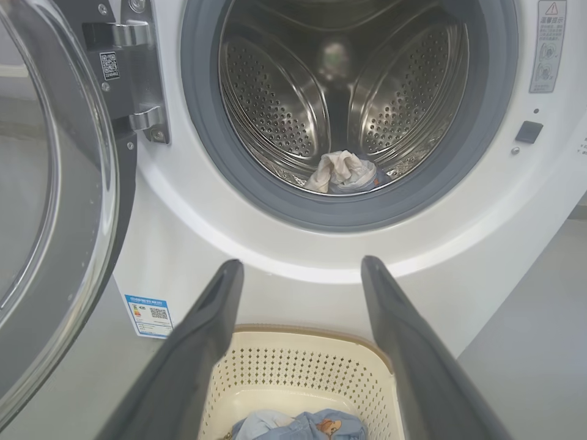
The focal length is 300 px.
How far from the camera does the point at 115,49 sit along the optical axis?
244mm

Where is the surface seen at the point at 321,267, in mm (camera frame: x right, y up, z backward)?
(39, -65, -416)

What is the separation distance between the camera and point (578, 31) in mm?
237

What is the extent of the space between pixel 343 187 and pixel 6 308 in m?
0.382

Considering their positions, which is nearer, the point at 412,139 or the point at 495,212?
the point at 495,212

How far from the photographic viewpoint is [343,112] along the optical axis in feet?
2.000

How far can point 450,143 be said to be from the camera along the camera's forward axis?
333 millimetres

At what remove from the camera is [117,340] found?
20.58 inches

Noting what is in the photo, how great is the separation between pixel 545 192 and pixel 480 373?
396 mm

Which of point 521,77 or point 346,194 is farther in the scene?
point 346,194

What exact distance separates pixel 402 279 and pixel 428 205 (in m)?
0.109

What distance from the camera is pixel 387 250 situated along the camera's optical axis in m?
0.397

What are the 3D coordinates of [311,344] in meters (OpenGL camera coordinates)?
(0.027, -0.185, -0.448)

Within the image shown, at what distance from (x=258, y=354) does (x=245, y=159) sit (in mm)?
290

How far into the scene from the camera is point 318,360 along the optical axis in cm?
46.5

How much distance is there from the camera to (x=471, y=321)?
447 millimetres

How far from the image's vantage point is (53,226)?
0.768 ft

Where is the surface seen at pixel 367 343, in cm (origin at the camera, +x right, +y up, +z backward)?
(10.6, -17.5, -42.7)

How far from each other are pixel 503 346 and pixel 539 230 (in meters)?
0.382

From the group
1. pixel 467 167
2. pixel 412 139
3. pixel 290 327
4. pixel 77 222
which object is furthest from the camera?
pixel 412 139

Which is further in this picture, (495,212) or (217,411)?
(217,411)

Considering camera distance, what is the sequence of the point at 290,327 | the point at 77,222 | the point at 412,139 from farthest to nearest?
the point at 412,139 → the point at 290,327 → the point at 77,222

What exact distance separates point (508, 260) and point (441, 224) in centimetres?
10.4
